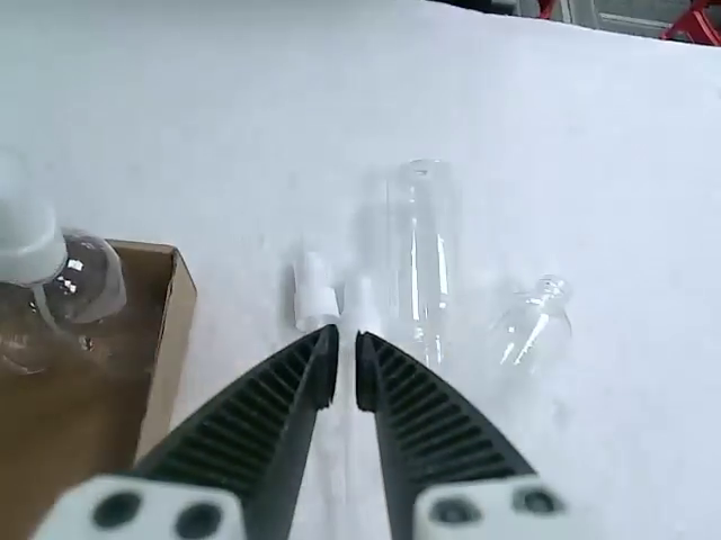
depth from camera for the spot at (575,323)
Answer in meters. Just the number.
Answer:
0.285
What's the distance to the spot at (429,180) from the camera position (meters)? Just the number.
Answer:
0.319
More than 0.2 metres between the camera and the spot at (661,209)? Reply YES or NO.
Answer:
YES
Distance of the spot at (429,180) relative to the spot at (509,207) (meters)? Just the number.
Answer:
0.051
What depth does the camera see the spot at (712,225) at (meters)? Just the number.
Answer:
0.316
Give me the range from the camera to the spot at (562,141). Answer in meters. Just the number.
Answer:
0.337
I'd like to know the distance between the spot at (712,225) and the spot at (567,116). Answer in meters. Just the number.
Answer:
0.112
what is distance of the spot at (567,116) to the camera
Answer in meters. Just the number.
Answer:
0.347
